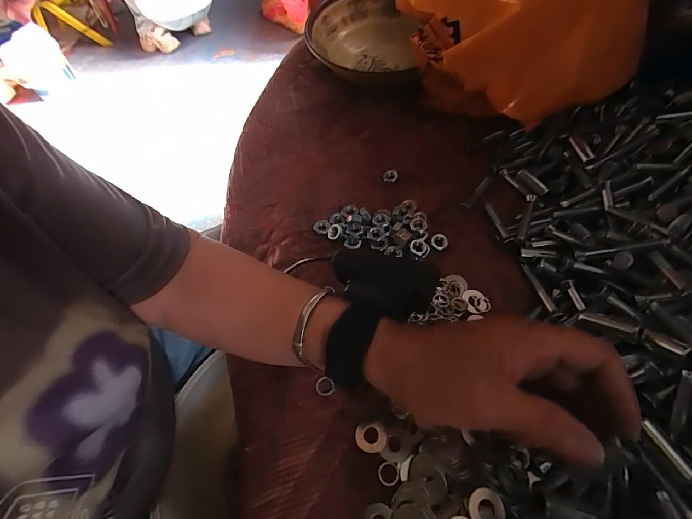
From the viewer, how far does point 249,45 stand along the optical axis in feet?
5.339

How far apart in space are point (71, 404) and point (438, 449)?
228mm

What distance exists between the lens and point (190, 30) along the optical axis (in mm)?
1684

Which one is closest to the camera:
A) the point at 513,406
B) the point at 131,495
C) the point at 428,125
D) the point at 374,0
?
the point at 513,406

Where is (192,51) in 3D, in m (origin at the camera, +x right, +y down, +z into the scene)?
(-0.737, -0.998, 1.629)

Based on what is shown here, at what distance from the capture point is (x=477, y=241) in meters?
0.320

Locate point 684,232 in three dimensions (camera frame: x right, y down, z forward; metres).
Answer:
(0.239, -0.019, 0.240)

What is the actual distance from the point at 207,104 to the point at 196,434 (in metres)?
1.745

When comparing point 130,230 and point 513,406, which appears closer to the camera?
point 513,406

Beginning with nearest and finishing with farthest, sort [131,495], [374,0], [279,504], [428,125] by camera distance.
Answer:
[279,504]
[131,495]
[428,125]
[374,0]

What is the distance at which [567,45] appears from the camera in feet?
0.824

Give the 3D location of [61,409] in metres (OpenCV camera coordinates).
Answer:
(-0.162, 0.086, 0.194)

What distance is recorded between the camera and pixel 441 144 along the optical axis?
383 mm

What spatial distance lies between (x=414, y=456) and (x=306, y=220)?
0.731ft

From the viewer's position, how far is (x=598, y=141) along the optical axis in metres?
0.330

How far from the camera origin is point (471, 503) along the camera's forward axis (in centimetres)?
20.2

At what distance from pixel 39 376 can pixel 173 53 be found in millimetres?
1909

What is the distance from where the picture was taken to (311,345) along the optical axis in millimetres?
223

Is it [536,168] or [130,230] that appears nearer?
[130,230]

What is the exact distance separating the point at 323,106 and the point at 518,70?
0.740 ft

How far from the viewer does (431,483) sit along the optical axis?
0.215 m

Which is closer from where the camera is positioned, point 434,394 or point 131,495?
point 434,394

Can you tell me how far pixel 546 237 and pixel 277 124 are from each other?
32.0cm
